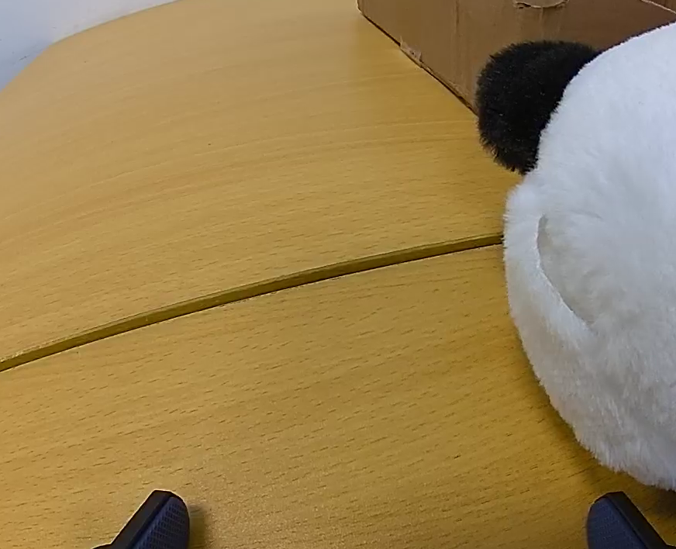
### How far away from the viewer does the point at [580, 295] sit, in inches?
3.4 inches.

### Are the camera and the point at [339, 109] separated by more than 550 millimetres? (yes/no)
No.

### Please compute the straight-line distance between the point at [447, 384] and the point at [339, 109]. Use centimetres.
18.6 centimetres.

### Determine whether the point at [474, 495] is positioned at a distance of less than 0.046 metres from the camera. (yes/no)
No.

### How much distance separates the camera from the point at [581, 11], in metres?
0.153 metres.

